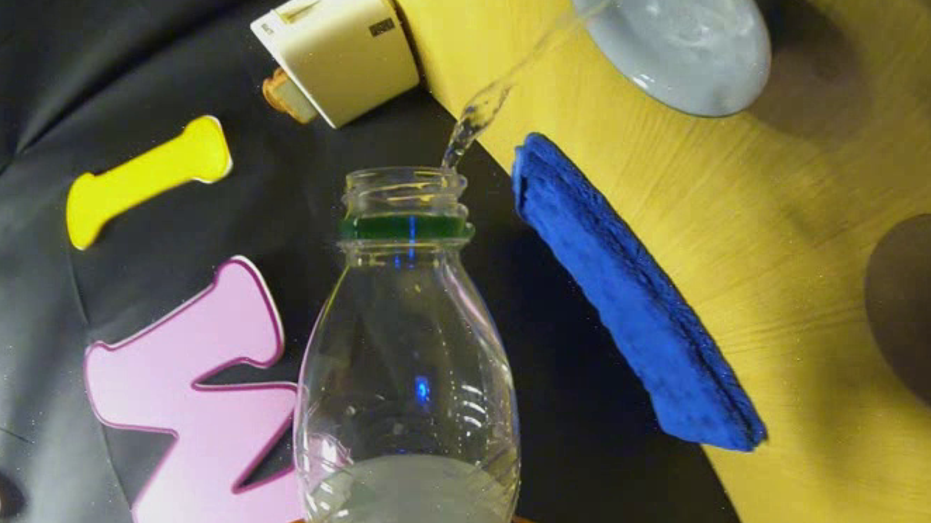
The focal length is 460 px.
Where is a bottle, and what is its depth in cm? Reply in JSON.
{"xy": [407, 399], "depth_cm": 9.5}
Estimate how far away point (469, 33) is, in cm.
32.6
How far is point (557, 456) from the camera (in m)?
0.410
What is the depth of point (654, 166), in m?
0.245
